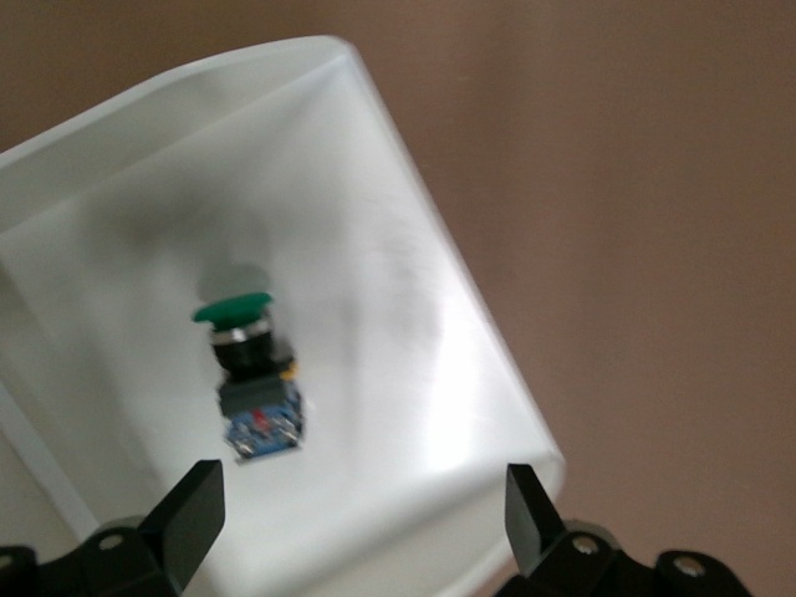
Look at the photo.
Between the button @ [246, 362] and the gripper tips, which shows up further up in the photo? the button @ [246, 362]
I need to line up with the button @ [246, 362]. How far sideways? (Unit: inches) left: 2.8in
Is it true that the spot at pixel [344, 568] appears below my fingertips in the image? yes
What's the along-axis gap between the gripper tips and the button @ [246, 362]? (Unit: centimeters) 9.5cm
